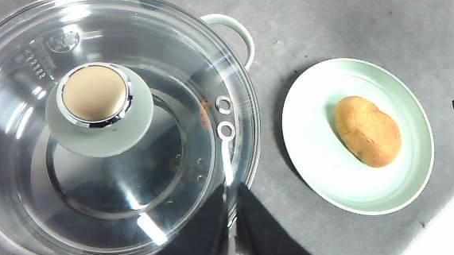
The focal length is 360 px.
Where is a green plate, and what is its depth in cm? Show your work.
Position in the image: (359, 188)
Edges: (298, 77), (418, 196)
Apparent size = √((418 − 298)² + (196 − 77)²) = 169 px
Real size ≈ 20.4 cm
Distance = focal length × real size / apparent size = 360 × 20.4 / 169 = 43.5 cm
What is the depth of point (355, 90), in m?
0.500
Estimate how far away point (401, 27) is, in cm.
55.9
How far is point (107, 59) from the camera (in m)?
0.365
